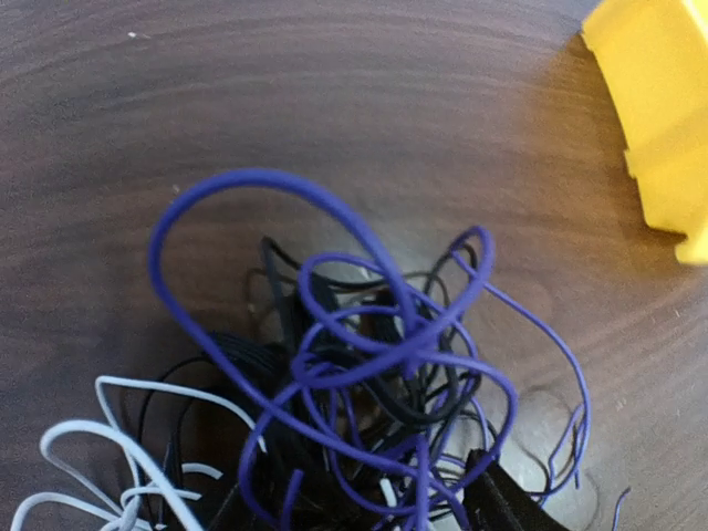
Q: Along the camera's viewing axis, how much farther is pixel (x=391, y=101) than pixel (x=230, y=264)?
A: 2.4 centimeters
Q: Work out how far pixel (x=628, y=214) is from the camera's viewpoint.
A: 15.6 centimeters
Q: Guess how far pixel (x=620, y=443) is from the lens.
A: 13.1 centimeters
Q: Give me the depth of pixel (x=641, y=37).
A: 13.4 centimeters
